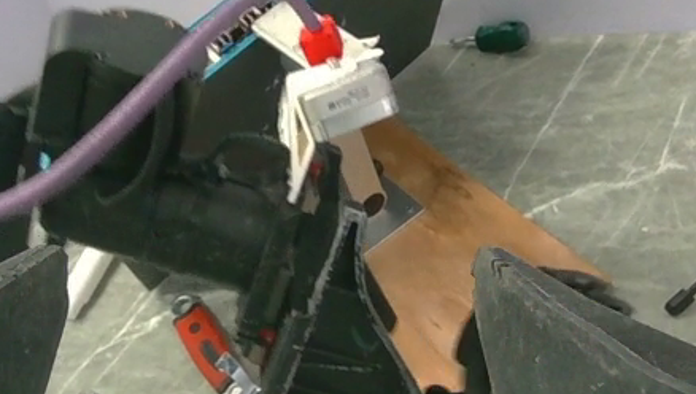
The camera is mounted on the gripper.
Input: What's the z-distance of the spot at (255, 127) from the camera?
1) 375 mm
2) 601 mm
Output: 2) 601 mm
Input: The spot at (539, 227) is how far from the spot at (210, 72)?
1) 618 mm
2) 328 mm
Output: 2) 328 mm
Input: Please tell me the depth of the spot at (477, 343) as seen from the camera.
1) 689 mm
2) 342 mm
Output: 2) 342 mm
